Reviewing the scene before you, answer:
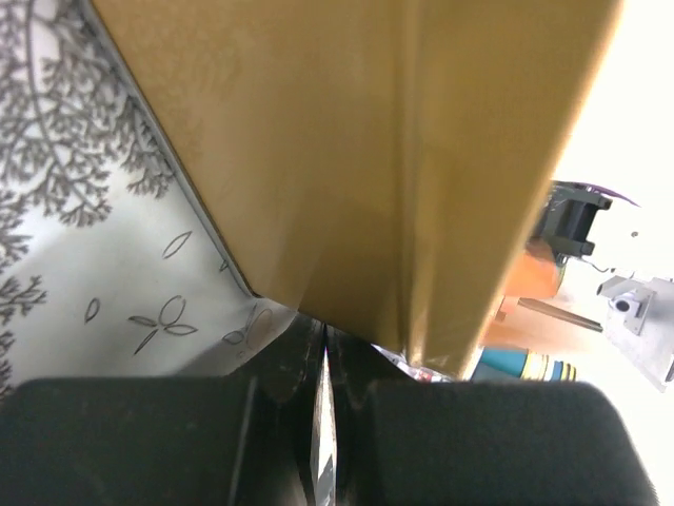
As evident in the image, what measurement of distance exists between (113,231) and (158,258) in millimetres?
12

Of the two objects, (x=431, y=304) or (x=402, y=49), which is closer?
(x=402, y=49)

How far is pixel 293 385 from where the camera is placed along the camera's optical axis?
73mm

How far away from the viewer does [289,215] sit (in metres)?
0.072

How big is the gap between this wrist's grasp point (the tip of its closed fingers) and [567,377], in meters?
2.639

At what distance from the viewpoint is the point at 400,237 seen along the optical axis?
0.208ft

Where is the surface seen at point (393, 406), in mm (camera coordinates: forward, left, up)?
(32, -5, -12)

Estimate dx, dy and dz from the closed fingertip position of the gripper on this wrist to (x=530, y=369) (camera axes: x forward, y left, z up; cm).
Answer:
(224.4, -117.8, -63.9)

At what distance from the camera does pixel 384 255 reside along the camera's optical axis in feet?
0.227

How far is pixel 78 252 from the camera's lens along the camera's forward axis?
2.41 inches

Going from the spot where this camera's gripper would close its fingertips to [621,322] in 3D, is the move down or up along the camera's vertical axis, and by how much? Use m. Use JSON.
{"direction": "down", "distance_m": 0.131}

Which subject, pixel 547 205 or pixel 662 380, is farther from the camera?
pixel 662 380

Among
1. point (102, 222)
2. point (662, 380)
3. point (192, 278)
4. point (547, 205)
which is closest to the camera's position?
point (102, 222)

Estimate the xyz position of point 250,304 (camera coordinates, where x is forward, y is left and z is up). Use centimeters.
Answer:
(11.4, 2.2, -1.3)

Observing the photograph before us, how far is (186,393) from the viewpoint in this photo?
0.033 metres

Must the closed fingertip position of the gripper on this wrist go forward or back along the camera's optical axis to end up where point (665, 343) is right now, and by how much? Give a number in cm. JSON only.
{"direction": "forward", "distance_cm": 60.9}

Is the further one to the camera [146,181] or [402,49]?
[146,181]

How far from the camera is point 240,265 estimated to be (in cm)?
9.8

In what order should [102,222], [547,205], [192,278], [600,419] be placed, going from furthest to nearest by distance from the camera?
[547,205] → [192,278] → [102,222] → [600,419]

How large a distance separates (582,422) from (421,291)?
0.041 m

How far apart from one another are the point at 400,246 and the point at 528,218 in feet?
0.064

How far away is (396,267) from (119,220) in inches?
1.81

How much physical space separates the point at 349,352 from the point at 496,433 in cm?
6.3

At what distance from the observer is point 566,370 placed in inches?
92.01

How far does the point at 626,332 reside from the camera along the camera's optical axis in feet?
2.986

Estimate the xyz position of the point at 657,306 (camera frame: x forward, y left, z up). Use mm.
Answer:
(831, -670, -100)
